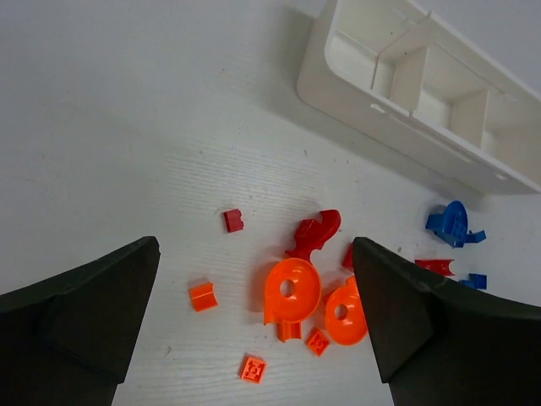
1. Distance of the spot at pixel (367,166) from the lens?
The spot at pixel (367,166) is at a depth of 0.31 meters.
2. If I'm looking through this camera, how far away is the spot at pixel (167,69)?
The distance from the camera to the spot at pixel (167,69) is 0.24 meters.
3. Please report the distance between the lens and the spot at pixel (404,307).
Looking through the camera, the spot at pixel (404,307) is about 0.09 meters away.
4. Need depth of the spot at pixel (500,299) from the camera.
The z-distance from the camera to the spot at pixel (500,299) is 0.08 meters.
